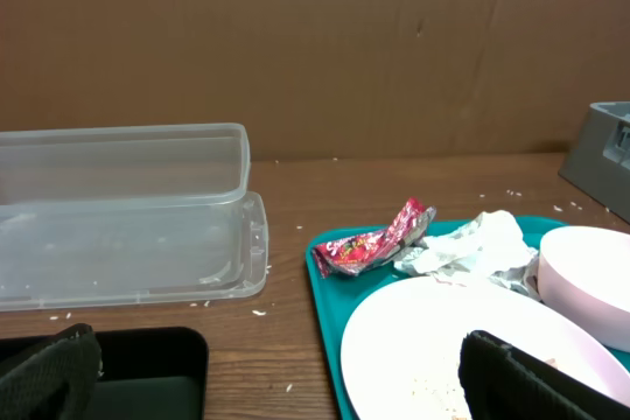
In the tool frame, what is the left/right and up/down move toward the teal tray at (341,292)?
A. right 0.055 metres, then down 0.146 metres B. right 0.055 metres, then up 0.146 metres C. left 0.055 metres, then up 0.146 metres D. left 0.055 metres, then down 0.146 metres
A. right 0.055 metres, then down 0.146 metres
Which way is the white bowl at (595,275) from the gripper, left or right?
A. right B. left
A. right
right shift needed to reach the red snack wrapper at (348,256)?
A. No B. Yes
B. Yes
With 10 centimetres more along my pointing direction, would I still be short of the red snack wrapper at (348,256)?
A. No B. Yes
B. Yes
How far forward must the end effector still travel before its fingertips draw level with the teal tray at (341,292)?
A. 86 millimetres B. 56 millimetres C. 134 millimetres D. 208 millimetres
D. 208 millimetres
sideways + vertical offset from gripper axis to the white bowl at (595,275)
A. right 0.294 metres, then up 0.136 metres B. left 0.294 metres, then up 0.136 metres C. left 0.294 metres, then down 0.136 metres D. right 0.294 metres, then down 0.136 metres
D. right 0.294 metres, then down 0.136 metres
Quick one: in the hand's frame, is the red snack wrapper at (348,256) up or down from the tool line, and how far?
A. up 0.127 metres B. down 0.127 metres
B. down 0.127 metres
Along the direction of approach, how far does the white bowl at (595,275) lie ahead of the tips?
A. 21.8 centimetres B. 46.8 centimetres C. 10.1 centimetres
A. 21.8 centimetres
